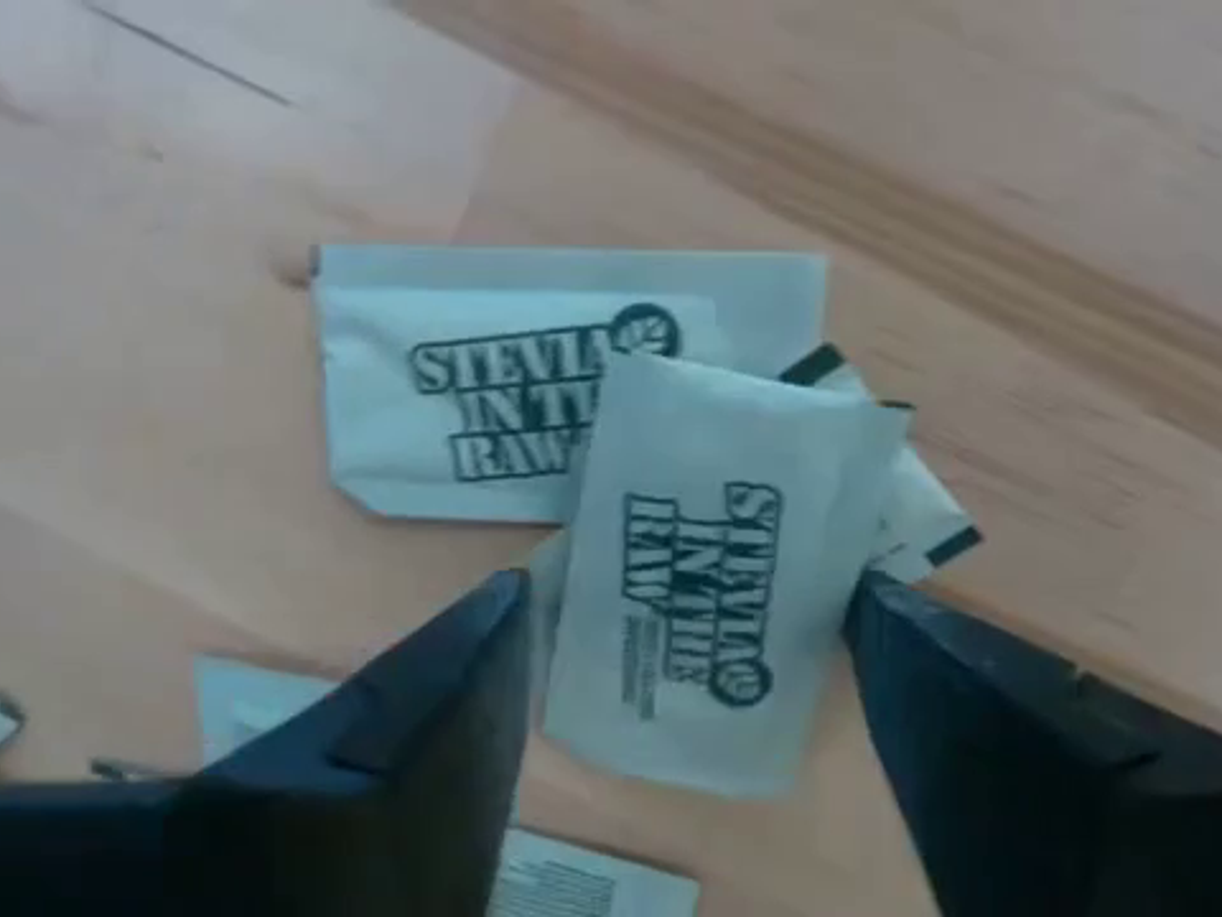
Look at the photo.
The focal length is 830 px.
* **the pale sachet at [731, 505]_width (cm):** 3.4
